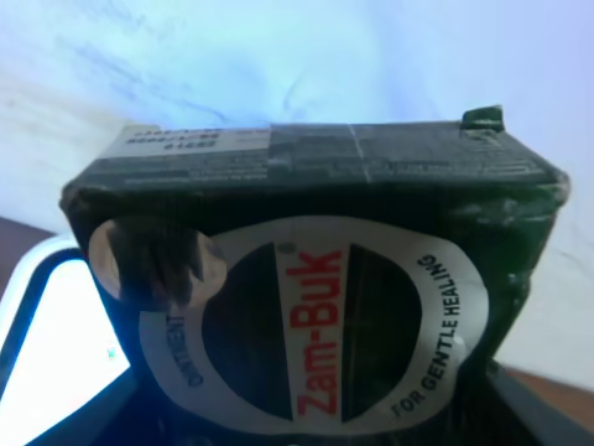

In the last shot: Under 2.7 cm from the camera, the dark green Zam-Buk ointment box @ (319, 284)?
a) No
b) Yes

a) No

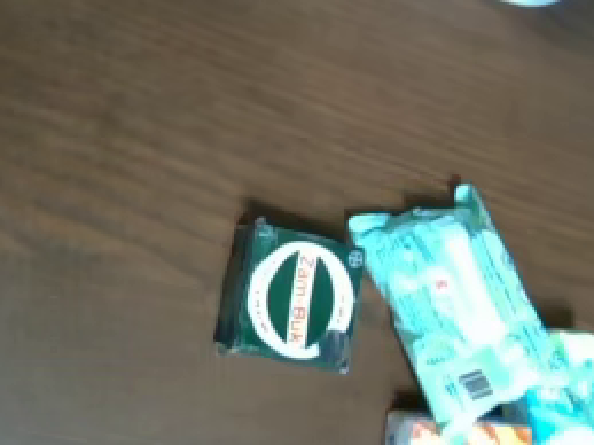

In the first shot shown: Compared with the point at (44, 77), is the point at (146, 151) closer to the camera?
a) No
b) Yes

b) Yes

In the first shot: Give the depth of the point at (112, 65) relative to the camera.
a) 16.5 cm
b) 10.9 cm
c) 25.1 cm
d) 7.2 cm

a) 16.5 cm

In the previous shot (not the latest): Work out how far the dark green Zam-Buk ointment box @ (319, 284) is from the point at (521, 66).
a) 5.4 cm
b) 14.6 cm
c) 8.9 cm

b) 14.6 cm

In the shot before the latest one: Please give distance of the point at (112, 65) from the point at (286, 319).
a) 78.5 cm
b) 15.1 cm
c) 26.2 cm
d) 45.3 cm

b) 15.1 cm

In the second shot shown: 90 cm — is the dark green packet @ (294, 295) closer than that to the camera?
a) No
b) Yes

b) Yes

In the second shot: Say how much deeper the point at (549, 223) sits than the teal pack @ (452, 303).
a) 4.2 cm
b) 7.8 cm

b) 7.8 cm

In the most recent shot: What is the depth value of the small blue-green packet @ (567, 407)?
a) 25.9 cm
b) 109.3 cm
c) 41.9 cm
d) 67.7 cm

c) 41.9 cm

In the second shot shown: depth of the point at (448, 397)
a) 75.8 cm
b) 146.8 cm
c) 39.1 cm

c) 39.1 cm

